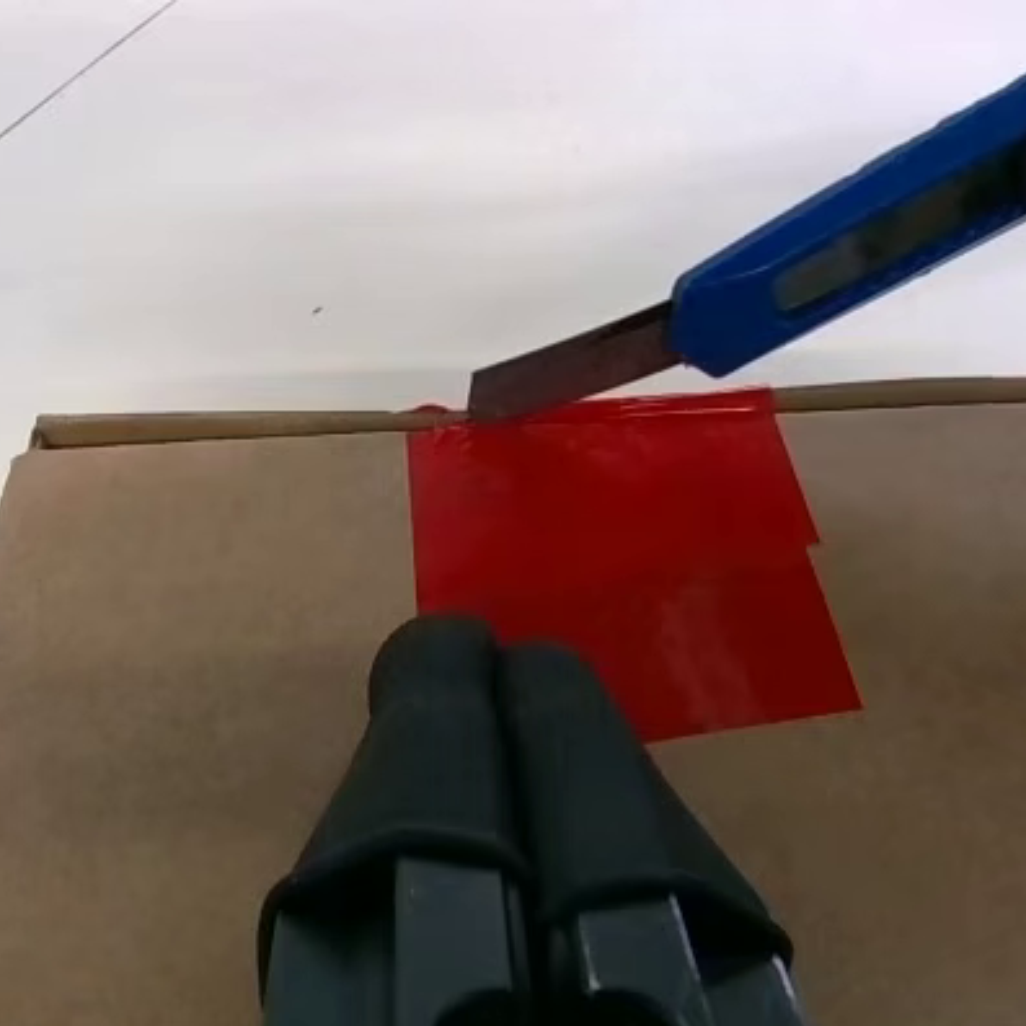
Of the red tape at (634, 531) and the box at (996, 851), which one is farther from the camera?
the red tape
